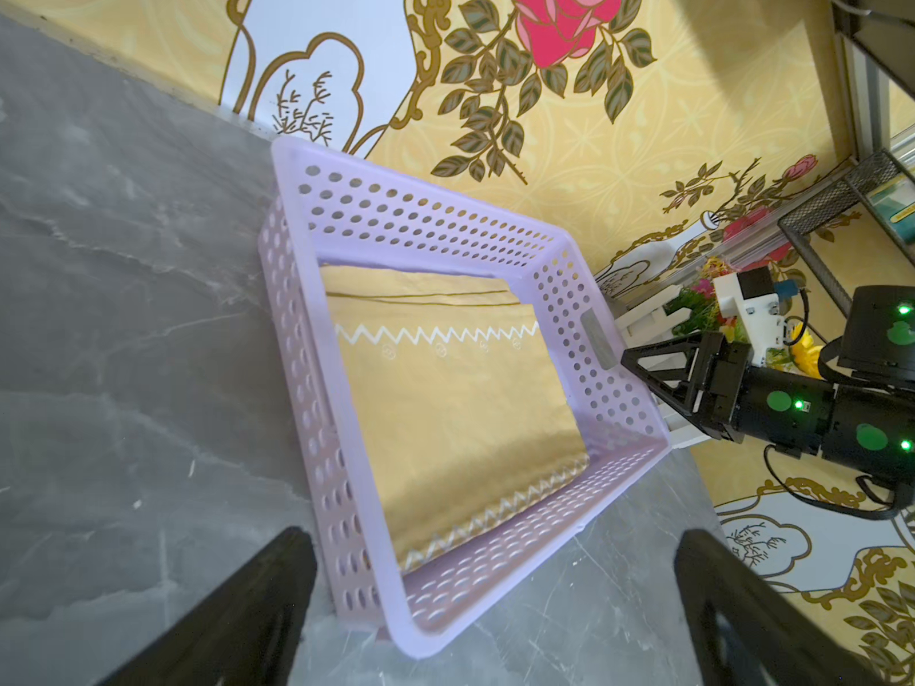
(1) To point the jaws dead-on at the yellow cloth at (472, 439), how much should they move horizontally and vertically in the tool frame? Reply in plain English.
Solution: The in-plane displacement from the gripper axis to the yellow cloth at (472, 439) amounts to 0.5 inches to the left and 4.6 inches down.
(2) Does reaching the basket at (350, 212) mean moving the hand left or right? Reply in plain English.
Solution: To bring the tool in line with the basket, nudge it left.
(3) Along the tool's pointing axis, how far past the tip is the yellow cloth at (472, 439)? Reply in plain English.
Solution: Along where the gripper points, the separation between its tips and the yellow cloth at (472, 439) is 6.7 inches.
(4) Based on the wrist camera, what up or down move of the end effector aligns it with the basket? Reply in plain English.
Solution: The TCP, moving up or down in the tool frame to center on the basket, needs to go 1.3 inches up.
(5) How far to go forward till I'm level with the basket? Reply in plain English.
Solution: The approach depth from the fingertips to the basket is about 9.1 inches.
